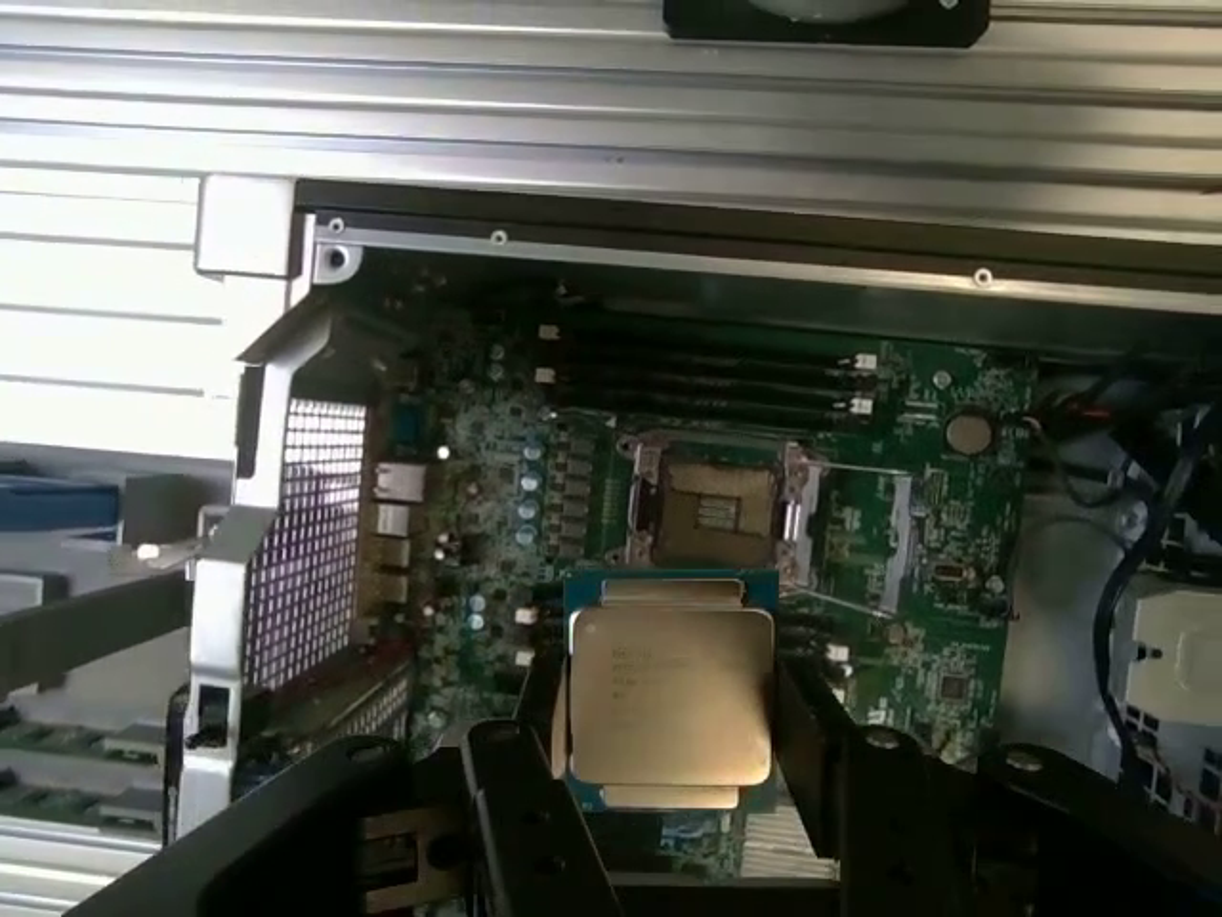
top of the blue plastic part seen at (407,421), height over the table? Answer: 2.5 centimetres
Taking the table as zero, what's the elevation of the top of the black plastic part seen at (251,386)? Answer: 15.3 centimetres
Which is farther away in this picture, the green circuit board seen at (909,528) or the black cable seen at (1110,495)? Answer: the black cable
